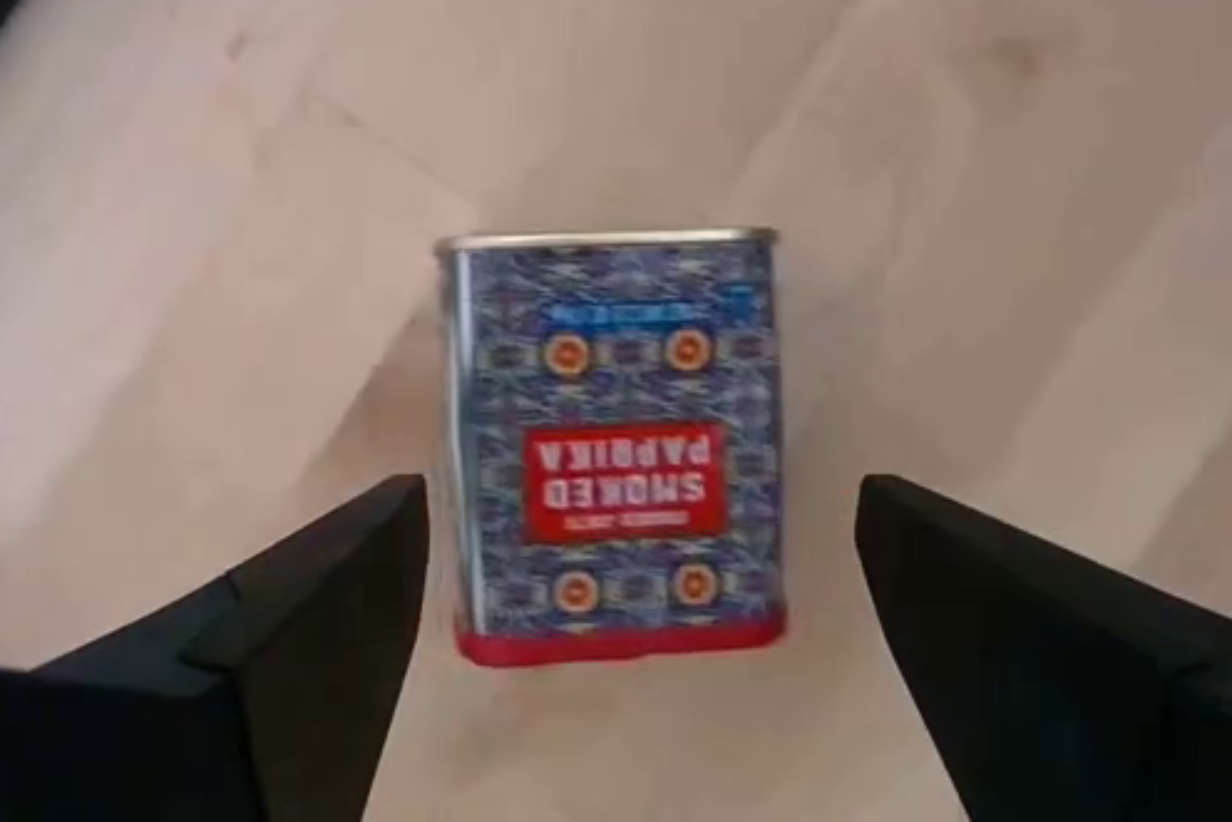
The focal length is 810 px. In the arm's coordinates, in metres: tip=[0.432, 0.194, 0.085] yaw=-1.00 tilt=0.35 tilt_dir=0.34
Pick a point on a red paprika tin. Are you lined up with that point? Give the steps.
Red paprika tin: pixel (612, 448)
Going straight down, the gripper lands at: (607, 486)
Gap right in the picture: about 0.001 m
Gap up in the picture: about 0.007 m
Picture right, in the arm's axes = (cos(yaw), sin(yaw)) = (cos(-1.00), sin(-1.00)) = (0.540, -0.841)
Picture up, in the arm's axes = (-sin(yaw), cos(yaw)) = (0.841, 0.540)
Move = gap right * picture right + gap up * picture up = 0.001 * (0.540, -0.841) + 0.007 * (0.841, 0.540) = (0.006, 0.003) m
Target = tip + move = (0.432, 0.194) + (0.006, 0.003) = (0.438, 0.197) m
Length of the move = sqrt(0.006^2 + 0.003^2) = 0.007 m
Lined up (within 0.02 m)? 0.007 < 0.02, so yes
